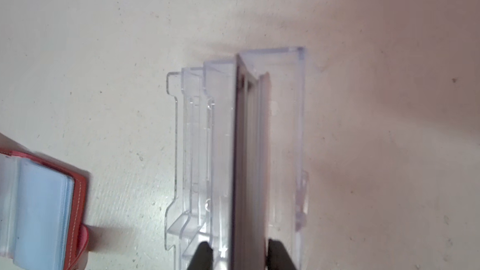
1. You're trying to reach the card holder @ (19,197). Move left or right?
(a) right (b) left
b
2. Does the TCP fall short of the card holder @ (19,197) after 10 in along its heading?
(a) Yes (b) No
b
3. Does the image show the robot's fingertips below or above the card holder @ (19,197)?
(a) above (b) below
b
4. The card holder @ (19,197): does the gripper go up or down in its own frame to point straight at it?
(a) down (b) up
a
